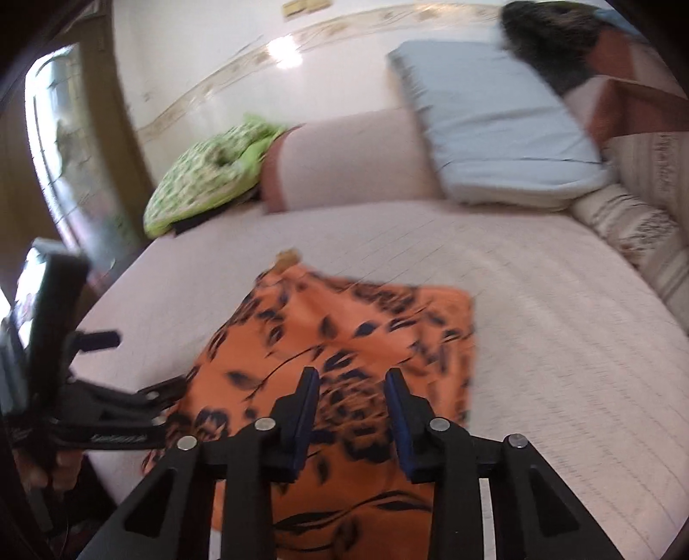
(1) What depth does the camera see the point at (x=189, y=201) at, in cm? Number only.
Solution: 63.4
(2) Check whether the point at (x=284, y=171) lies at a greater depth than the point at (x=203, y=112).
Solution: No
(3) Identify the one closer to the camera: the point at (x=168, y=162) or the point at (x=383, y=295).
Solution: point at (x=383, y=295)
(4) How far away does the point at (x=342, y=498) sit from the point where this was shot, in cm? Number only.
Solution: 11.9
